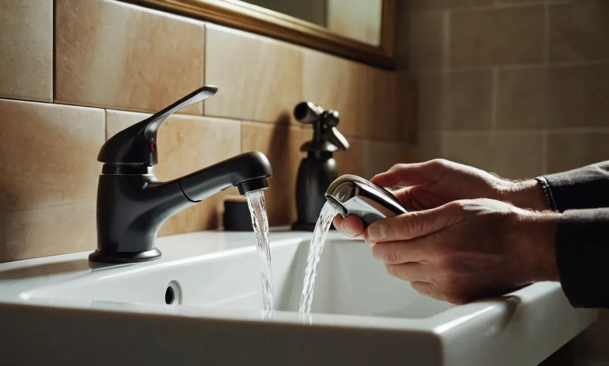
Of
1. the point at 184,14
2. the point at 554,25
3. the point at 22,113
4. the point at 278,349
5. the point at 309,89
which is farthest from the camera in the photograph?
the point at 554,25

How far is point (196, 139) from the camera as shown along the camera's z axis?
1.05 m

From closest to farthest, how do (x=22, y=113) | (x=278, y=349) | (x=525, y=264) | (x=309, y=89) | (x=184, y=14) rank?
(x=278, y=349) → (x=525, y=264) → (x=22, y=113) → (x=184, y=14) → (x=309, y=89)

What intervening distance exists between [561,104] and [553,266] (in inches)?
41.5

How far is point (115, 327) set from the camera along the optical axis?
515mm

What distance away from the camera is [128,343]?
1.68 feet

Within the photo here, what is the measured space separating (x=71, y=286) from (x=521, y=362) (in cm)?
42

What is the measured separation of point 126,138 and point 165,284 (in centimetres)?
17

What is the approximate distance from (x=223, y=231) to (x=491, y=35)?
2.99 feet

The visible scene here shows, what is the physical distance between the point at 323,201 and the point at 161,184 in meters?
0.43

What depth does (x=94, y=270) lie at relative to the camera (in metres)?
0.72

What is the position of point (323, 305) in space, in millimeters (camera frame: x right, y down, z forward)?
(29, 183, 1024)

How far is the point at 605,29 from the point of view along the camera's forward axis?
154cm

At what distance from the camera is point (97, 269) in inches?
28.6

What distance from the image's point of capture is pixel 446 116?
5.59 ft

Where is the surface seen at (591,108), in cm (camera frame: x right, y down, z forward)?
(65, -17, 155)

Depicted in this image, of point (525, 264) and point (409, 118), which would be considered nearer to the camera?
point (525, 264)

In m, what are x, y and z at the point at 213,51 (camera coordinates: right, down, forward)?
(-0.14, -0.21, 1.08)

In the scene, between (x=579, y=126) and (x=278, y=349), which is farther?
(x=579, y=126)

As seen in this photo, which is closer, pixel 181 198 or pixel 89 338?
pixel 89 338

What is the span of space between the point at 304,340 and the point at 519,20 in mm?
1356

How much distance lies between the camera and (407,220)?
67 centimetres

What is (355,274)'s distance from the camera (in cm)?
104
